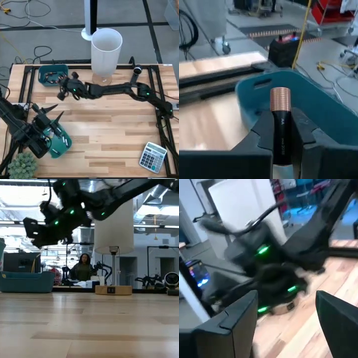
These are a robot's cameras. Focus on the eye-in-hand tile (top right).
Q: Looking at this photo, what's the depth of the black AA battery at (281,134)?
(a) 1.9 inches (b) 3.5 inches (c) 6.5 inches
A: (b) 3.5 inches
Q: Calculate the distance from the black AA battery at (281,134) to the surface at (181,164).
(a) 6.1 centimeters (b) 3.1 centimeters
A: (a) 6.1 centimeters
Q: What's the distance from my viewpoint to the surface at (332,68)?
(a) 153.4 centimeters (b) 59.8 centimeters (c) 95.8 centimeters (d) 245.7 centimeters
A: (d) 245.7 centimeters
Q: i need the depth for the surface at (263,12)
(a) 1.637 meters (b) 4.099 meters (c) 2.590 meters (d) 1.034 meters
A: (b) 4.099 meters
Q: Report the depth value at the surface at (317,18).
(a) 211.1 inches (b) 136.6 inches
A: (b) 136.6 inches
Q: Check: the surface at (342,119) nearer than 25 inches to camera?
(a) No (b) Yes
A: (b) Yes
